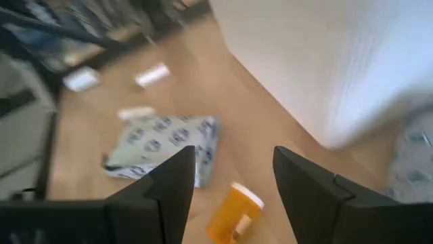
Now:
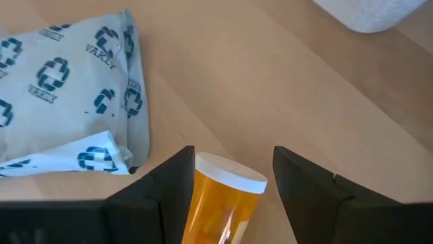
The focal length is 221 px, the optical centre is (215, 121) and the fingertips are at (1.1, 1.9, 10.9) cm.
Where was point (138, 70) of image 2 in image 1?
[214, 144]
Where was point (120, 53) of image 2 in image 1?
[209, 134]
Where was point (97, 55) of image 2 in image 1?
[201, 132]
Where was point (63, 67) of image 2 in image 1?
[186, 133]
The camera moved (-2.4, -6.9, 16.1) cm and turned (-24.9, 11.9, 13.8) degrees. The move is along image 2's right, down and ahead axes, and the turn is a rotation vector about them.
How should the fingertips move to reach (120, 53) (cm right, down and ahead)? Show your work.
Same point in image 1: (209, 134)
Lens distortion: small
With the camera's turn undone = (209, 134) rotated by (24.9, -11.9, -13.8) degrees = (151, 41)
Parallax in x = 151 - 120 = 31 px
Pixels from centre = 151 - 215 = -64 px
Depth = (focal length * move right - pixels from centre * move ahead) / parallax = (221 * (-2.4) - (-64) * 16.1) / 31 = (-530.4 - (-1030.4)) / 31 = 500 / 31 = 16.1 cm
Right of the camera = (x - centre x) * depth / focal length = (120 - 215) * 16.1 / 221 = -6.9 cm
Down from the camera = (y - centre y) * depth / focal length = (53 - 121) * 16.1 / 221 = -5.0 cm
Offset = (right, down, depth) - fingertips = (-6.9, -5.0, 16.1) - (1.1, 1.9, 10.9) = (-8.0, -6.9, 5.2) cm
Would the fingertips close on that exact spot? no
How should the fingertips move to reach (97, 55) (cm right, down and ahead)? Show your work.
Same point in image 1: (201, 132)
Lens distortion: small
With the camera's turn undone = (201, 132) rotated by (24.9, -11.9, -13.8) degrees = (141, 40)
Parallax in x = 141 - 97 = 44 px
Pixels from centre = 141 - 215 = -74 px
Depth = (focal length * move right - pixels from centre * move ahead) / parallax = (221 * (-2.4) - (-74) * 16.1) / 44 = (-530.4 - (-1191.4)) / 44 = 661 / 44 = 15.0 cm
Right of the camera ≈ -8.1 cm
Down from the camera ≈ -4.6 cm
Offset = (right, down, depth) - fingertips = (-8.1, -4.6, 15.0) - (1.1, 1.9, 10.9) = (-9.2, -6.5, 4.1) cm
Would the fingertips close on that exact spot? no
